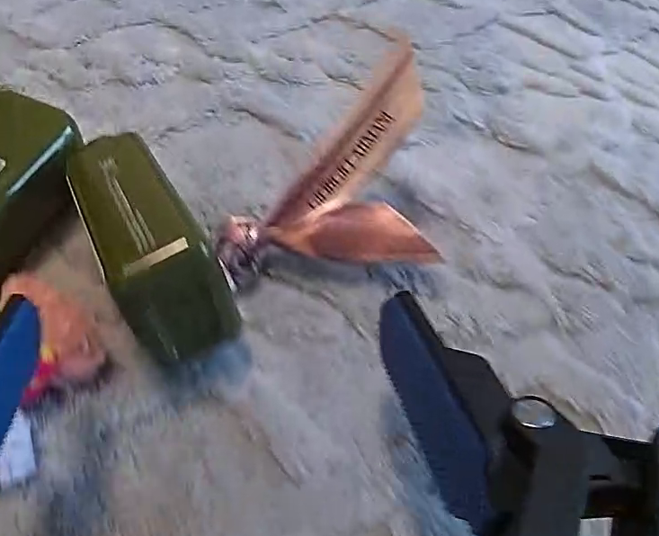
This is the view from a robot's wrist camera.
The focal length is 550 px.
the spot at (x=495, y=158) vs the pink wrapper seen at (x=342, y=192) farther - The spot at (x=495, y=158).
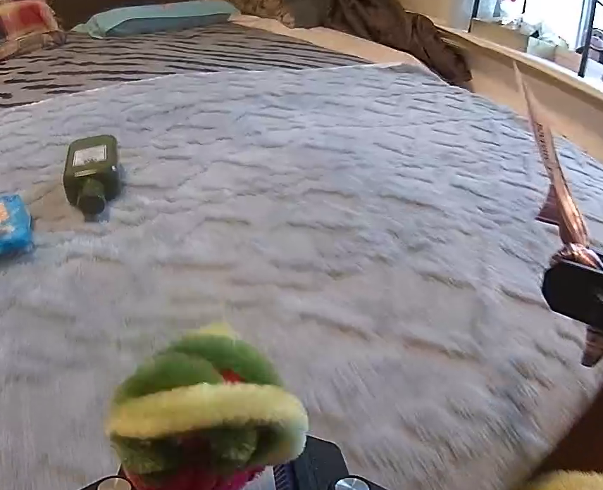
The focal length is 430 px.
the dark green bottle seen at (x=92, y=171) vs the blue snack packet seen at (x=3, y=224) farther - The dark green bottle.
